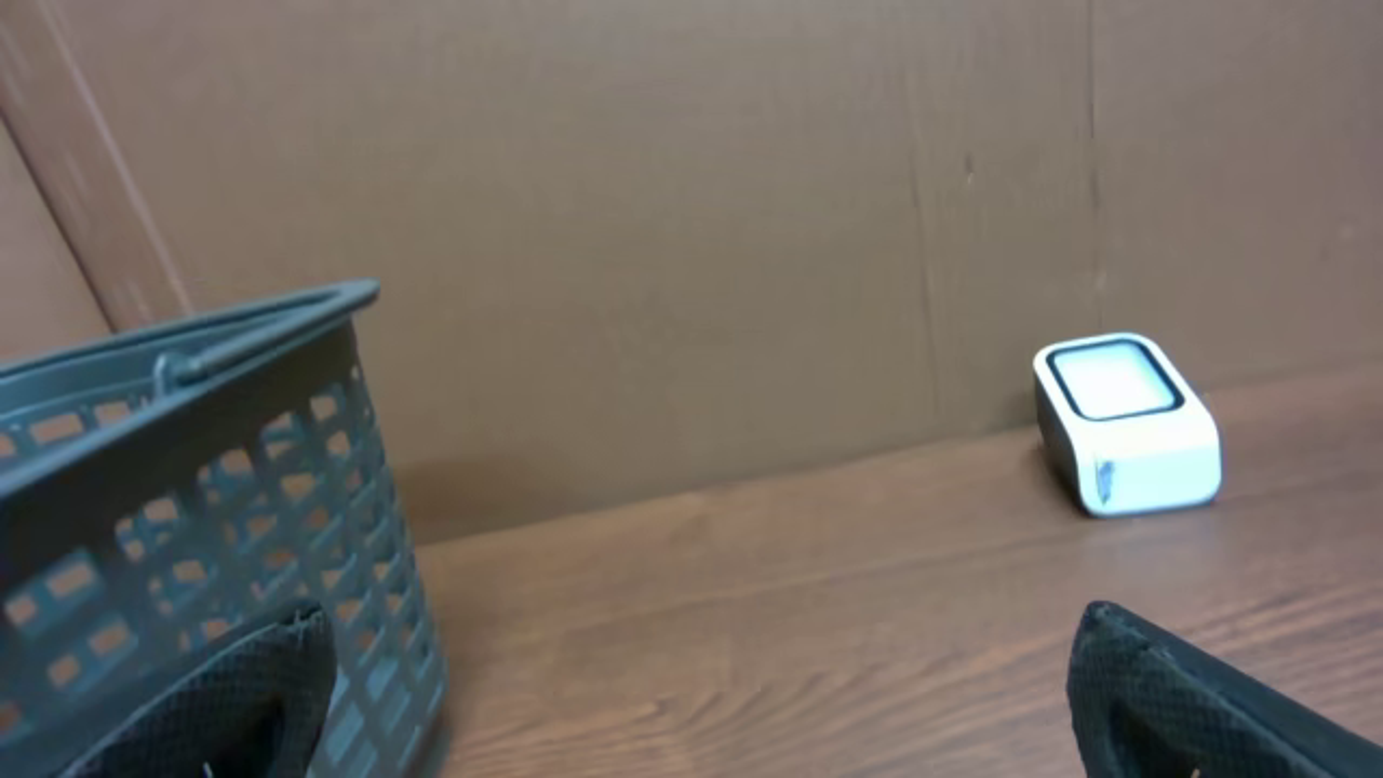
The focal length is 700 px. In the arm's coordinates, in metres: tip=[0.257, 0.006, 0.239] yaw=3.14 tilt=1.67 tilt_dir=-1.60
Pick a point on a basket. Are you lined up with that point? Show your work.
Basket: at (199, 504)
Going straight down, the gripper lands: below the picture
Error right in the picture ≈ -0.191 m
Error up in the picture ≈ 0.148 m
Picture right, in the arm's axes = (cos(yaw), sin(yaw)) = (cos(3.14), sin(3.14)) = (-1.000, 0.002)
Picture up, in the arm's axes = (-sin(yaw), cos(yaw)) = (-0.002, -1.000)
Move = error right * picture right + error up * picture up = -0.191 * (-1.000, 0.002) + 0.148 * (-0.002, -1.000) = (0.191, -0.148) m
New position = tip + move = (0.257, 0.006) + (0.191, -0.148) = (0.448, -0.142) m
Distance to move = sqrt(0.191^2 + (-0.148)^2) = 0.242 m
Lined up (within 0.02 m)? 0.242 >= 0.02, so no
